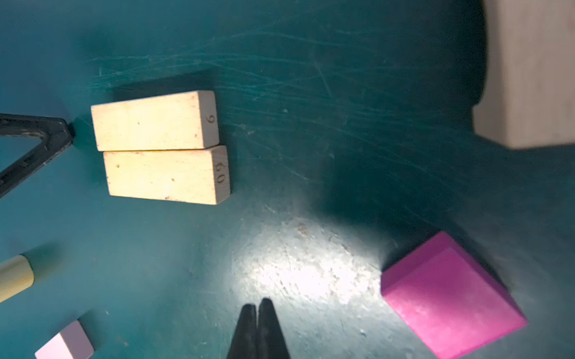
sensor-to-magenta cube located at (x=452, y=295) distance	10.2 centimeters.
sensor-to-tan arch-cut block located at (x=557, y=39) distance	7.0 centimeters.
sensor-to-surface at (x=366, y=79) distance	10.8 centimeters.
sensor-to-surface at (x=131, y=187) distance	14.0 centimeters.
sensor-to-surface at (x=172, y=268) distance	16.4 centimeters.
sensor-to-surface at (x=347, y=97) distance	11.1 centimeters.
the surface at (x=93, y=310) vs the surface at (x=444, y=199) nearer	The surface at (x=444, y=199).
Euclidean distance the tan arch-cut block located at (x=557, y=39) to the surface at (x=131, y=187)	16.7 centimeters.
